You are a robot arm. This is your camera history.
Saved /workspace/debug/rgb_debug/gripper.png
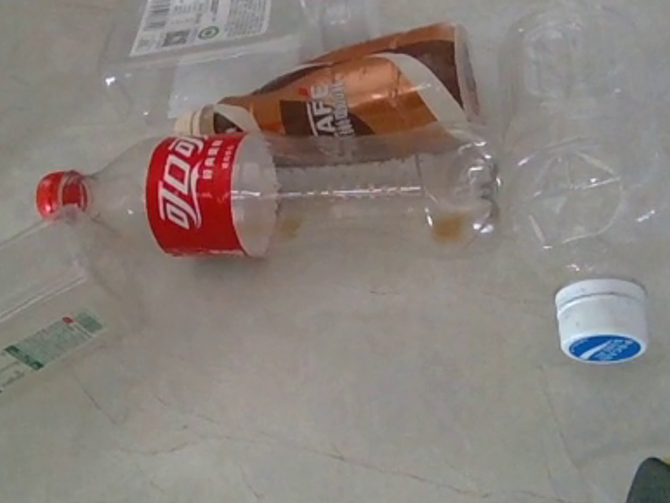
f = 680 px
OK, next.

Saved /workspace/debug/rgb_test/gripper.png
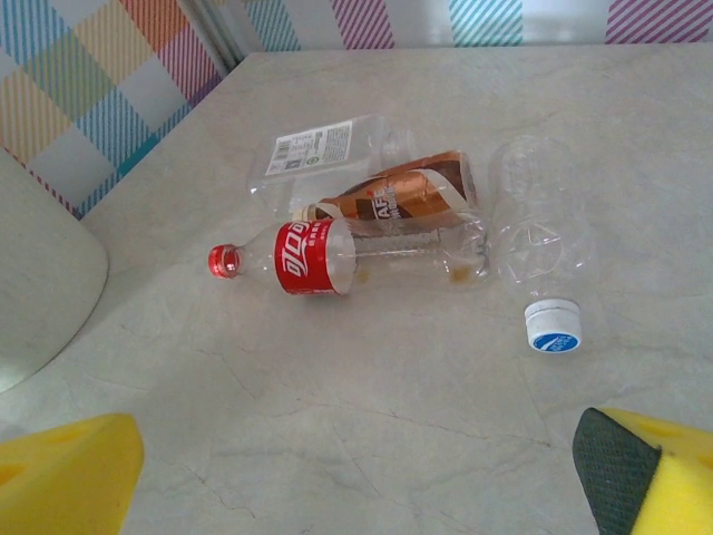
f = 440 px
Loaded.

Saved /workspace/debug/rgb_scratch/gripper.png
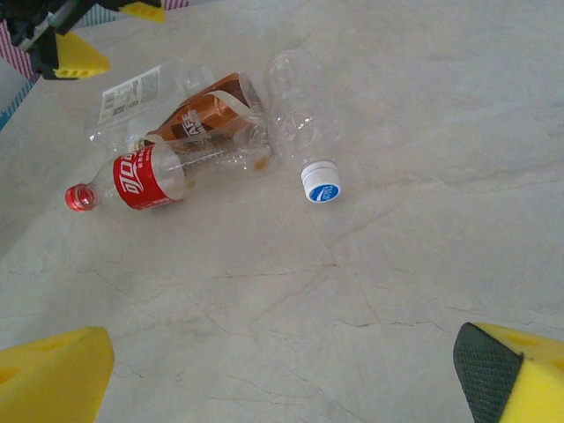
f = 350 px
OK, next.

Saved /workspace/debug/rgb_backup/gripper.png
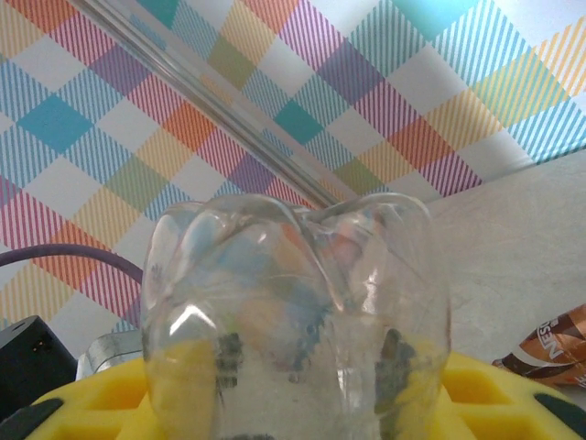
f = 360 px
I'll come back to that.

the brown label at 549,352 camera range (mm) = 311
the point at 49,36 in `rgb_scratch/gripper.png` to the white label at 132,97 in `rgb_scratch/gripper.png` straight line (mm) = 99
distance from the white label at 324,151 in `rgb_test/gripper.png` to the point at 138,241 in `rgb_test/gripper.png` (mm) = 263
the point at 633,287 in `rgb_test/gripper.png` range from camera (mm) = 298
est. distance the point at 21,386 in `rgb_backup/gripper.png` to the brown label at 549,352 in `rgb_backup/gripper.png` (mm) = 382
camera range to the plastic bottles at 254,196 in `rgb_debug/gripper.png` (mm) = 314
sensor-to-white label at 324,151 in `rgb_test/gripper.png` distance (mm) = 423
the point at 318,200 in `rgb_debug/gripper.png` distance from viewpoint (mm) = 323
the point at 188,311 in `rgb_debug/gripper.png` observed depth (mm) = 350
